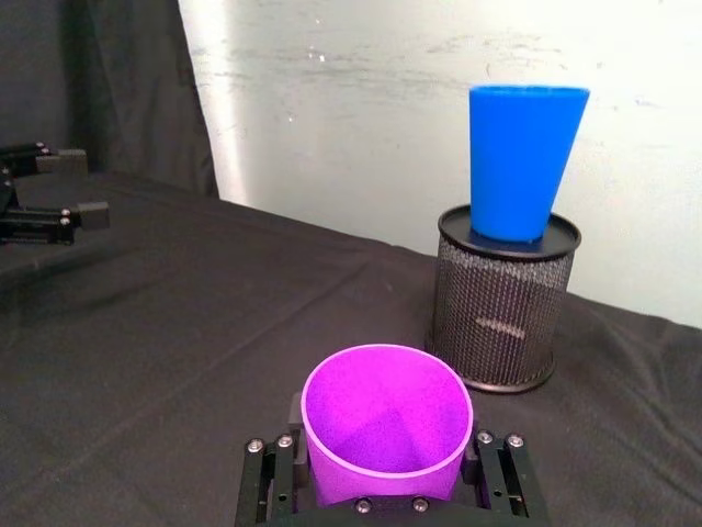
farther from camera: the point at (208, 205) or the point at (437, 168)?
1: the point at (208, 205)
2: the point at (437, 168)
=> 2
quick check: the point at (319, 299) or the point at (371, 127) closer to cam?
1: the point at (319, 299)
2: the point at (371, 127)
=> 1
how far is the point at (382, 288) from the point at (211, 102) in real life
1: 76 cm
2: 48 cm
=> 1
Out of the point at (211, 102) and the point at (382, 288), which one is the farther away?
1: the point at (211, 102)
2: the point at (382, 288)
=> 1
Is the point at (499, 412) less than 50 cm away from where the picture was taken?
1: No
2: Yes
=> 2
